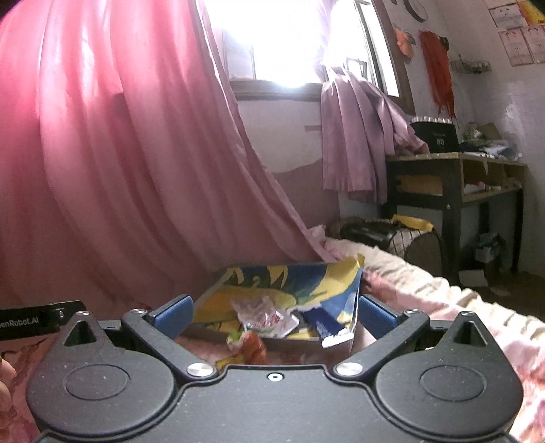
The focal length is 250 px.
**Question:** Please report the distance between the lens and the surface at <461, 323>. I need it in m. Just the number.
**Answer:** 0.070

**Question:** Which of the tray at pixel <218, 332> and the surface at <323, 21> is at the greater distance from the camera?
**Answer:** surface at <323, 21>

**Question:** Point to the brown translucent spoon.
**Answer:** Brown translucent spoon not found.

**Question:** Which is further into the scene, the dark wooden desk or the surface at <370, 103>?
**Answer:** surface at <370, 103>

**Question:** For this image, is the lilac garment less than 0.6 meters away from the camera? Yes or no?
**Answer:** No.

